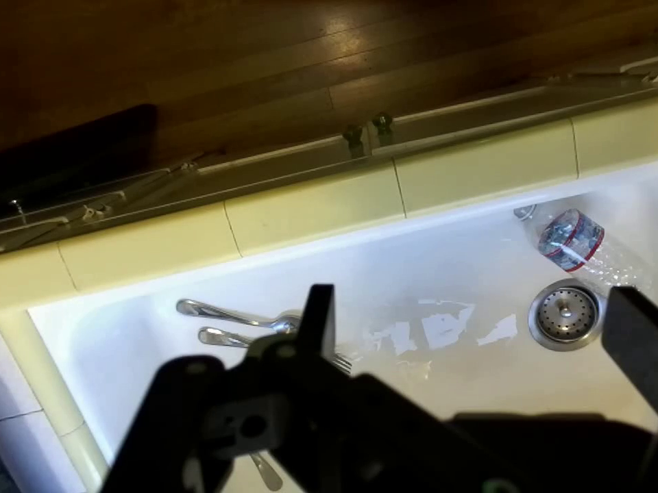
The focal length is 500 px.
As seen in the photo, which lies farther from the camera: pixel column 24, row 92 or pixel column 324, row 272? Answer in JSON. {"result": "pixel column 24, row 92"}
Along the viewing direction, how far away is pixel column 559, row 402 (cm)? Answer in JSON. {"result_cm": 71.7}
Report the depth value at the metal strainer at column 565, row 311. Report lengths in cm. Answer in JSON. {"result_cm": 67.9}
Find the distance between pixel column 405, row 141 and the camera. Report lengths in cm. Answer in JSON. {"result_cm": 51.1}
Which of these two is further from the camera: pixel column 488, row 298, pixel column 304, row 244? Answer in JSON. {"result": "pixel column 488, row 298"}
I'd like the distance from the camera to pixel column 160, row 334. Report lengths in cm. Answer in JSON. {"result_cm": 69.3}
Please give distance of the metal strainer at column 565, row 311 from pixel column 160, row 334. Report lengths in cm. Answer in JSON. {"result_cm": 55.5}
